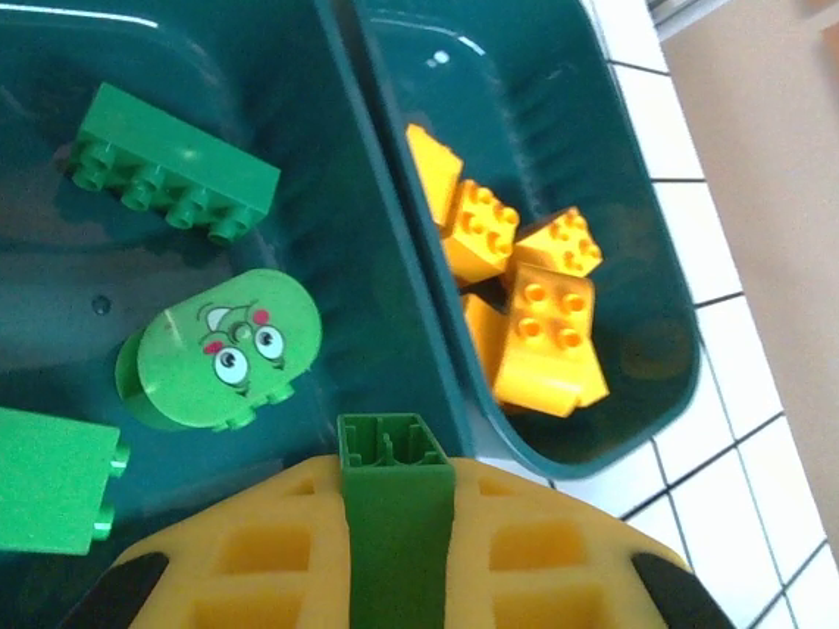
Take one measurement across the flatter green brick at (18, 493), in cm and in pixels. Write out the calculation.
Physical span ~ 3.2 cm
Edge pixels: (9, 550), (32, 413)
Apparent span = sqrt((32 - 9)**2 + (550 - 413)**2) = 139 px
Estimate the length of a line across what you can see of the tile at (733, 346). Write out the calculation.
Physical span ~ 9.5 cm
Edge pixels: (719, 303), (759, 423)
Apparent span = sqrt((759 - 719)**2 + (423 - 303)**2) = 126 px
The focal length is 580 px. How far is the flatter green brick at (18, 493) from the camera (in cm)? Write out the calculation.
Distance from the camera = focal length * physical span / apparent span = 580 * 3.2 / 139 = 13.4 cm
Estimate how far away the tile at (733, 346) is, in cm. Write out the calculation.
Distance from the camera = focal length * physical span / apparent span = 580 * 9.5 / 126 = 43.7 cm
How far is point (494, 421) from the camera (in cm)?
19.1
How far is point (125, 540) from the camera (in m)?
0.07
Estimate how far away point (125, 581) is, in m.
0.06
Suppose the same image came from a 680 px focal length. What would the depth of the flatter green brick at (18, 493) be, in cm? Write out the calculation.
Distance from the camera = focal length * physical span / apparent span = 680 * 3.2 / 139 = 15.7 cm
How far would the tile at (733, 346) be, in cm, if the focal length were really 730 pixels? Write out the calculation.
Distance from the camera = focal length * physical span / apparent span = 730 * 9.5 / 126 = 55.0 cm
